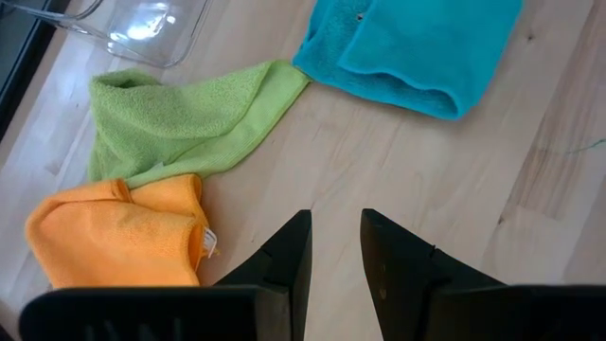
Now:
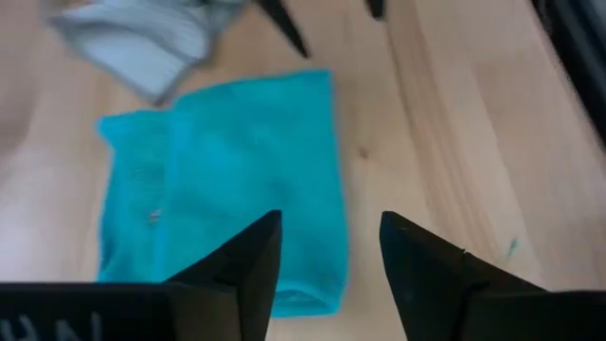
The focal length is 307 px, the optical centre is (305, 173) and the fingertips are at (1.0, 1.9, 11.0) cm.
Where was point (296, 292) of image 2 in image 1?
[443, 93]
